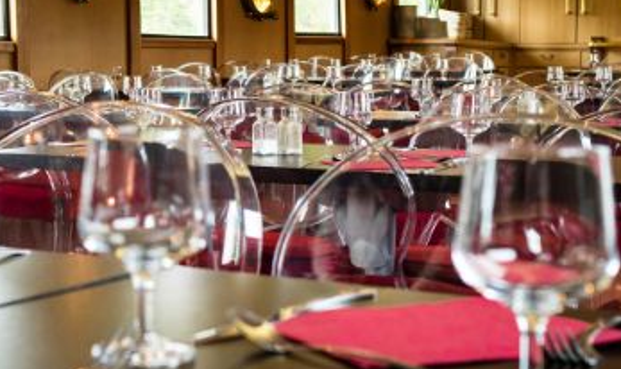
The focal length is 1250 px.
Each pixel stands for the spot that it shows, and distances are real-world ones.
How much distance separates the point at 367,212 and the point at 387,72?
877cm

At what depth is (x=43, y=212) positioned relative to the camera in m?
3.18

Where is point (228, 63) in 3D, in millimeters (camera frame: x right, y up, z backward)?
(-845, 1241, -12739)

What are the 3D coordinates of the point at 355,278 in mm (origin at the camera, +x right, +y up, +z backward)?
(86, -181, -2424)

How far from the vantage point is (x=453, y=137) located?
389cm

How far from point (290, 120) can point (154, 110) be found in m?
0.78

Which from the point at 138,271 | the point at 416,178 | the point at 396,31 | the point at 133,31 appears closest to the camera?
the point at 138,271

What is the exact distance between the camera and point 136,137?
111cm

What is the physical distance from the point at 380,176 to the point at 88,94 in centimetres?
489

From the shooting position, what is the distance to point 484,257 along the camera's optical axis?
960 mm

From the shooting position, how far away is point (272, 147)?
11.4 feet

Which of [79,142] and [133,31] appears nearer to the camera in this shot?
[79,142]

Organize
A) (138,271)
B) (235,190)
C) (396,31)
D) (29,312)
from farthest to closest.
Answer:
(396,31), (235,190), (29,312), (138,271)

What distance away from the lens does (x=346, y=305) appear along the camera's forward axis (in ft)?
4.32

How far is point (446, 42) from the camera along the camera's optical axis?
17.0 m

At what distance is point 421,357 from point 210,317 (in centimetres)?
26

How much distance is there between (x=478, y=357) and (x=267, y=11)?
13392 millimetres

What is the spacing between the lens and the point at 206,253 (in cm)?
216

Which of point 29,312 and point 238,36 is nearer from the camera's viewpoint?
point 29,312

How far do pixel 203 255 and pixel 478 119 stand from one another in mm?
569

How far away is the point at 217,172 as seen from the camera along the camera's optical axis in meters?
2.25

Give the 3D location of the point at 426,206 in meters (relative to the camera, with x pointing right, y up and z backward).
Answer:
(0.24, -0.05, -2.64)

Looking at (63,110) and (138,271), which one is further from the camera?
(63,110)
